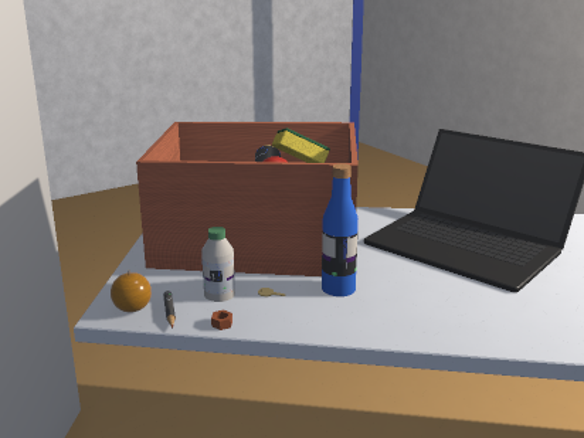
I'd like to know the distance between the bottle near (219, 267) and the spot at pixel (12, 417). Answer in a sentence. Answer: The vector from the bottle near (219, 267) to the spot at pixel (12, 417) has a length of 0.75 meters.
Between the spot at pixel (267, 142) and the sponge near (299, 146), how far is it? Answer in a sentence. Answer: The straight-line distance between the sponge near (299, 146) and the spot at pixel (267, 142) is 0.15 meters.
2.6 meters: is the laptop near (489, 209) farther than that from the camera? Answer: nope
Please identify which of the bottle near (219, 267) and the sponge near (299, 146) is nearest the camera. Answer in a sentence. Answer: The bottle near (219, 267) and the sponge near (299, 146) differ in depth, and the closer of them is the bottle.
